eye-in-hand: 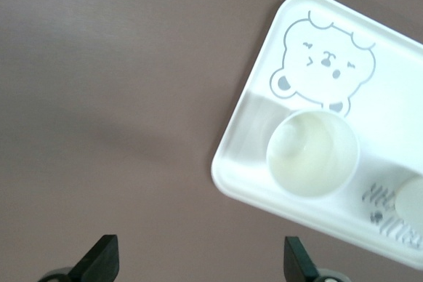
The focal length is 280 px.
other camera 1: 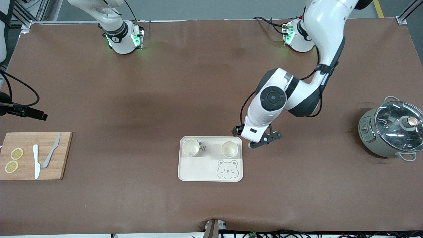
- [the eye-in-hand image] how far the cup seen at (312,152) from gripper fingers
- approx 188 mm
